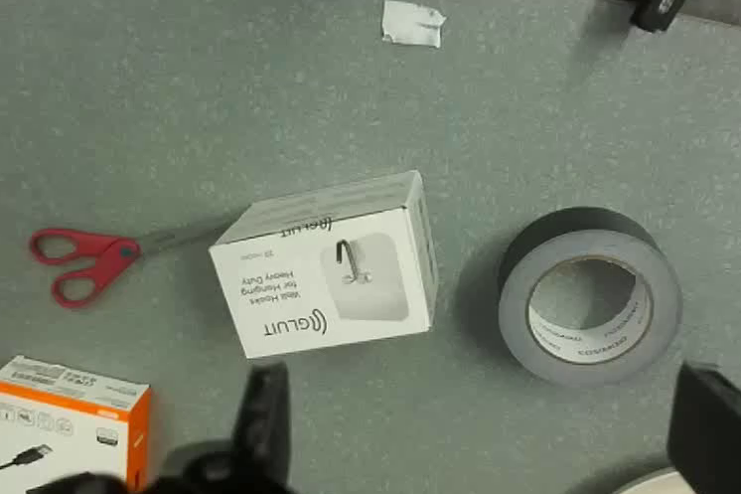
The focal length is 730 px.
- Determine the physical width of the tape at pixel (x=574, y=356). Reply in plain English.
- Measured across, the tape at pixel (x=574, y=356) comes to 114 mm.
